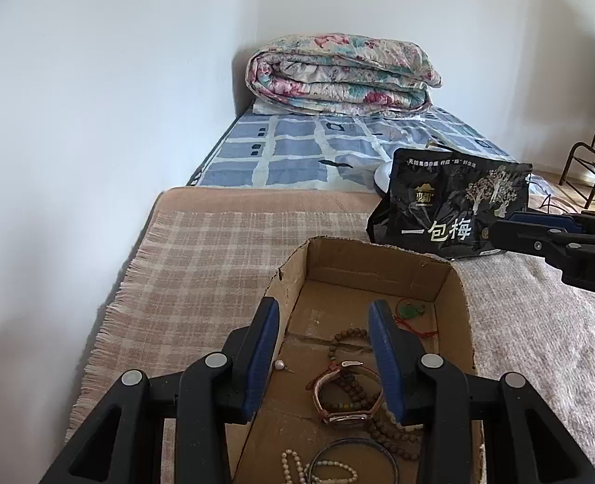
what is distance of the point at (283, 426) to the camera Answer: Around 201 mm.
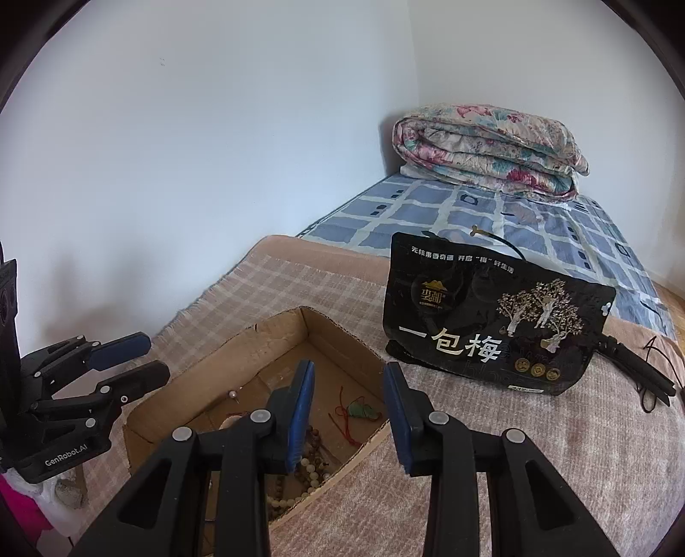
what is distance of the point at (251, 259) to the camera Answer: Around 502 mm.
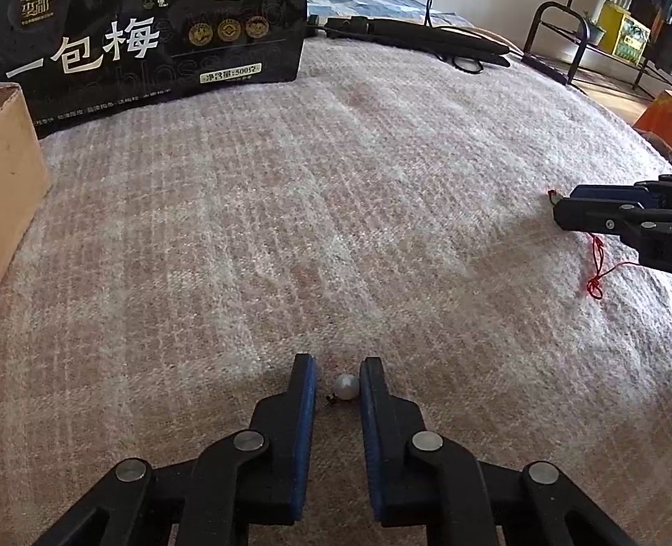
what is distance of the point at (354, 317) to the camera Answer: Around 141 mm.
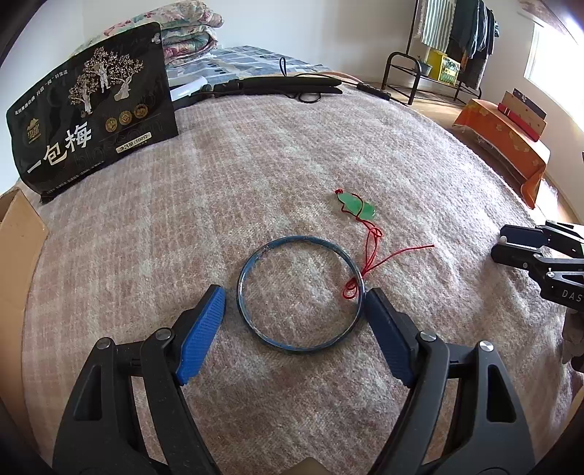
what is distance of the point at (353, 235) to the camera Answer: Around 146 mm.
